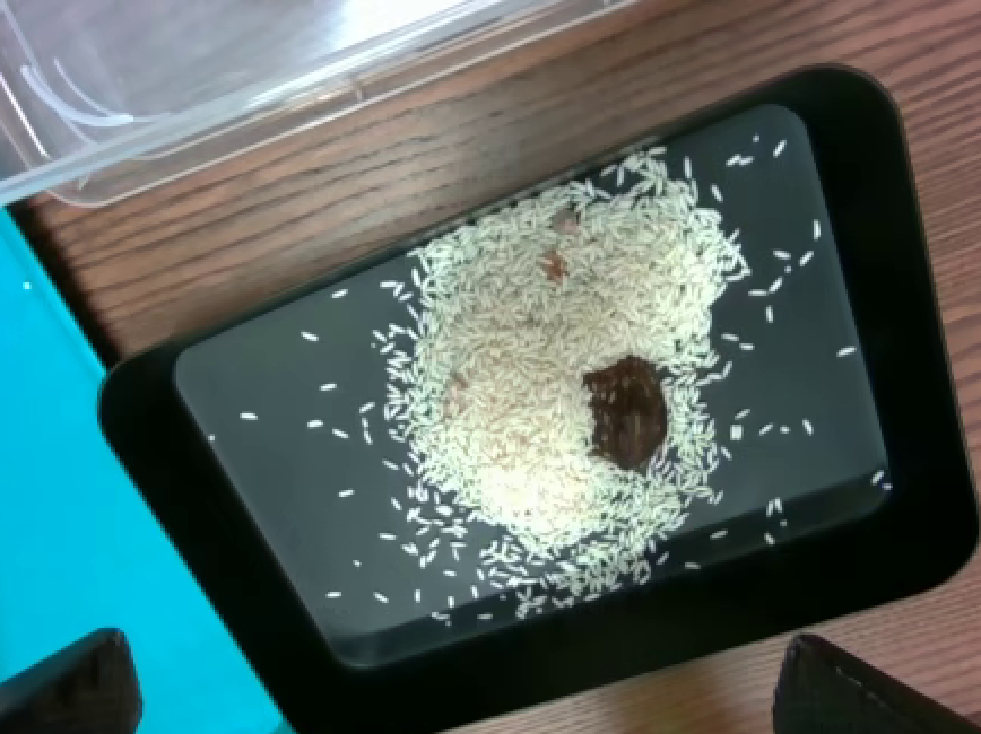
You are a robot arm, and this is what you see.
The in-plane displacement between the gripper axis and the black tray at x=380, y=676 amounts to 0.034 metres to the left and 0.180 metres down.
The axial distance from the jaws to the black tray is 0.179 metres.
